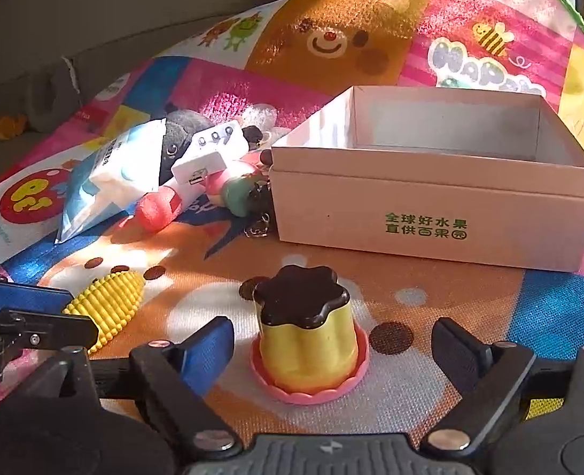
The spot at (x=289, y=274) is how far from the camera? In mm, please. Digits only. Answer: 161
How much further away from here is the spot at (x=211, y=301) than the spot at (x=238, y=415)? In mm, please. Digits only. Answer: 70
What's the depth of the spot at (x=135, y=260) in this frame? In mm, please. Digits only. Answer: 281
Is the distance from the camera to the spot at (x=39, y=278) smaller than the distance from the camera to the spot at (x=407, y=378)? Answer yes or no. Answer: no
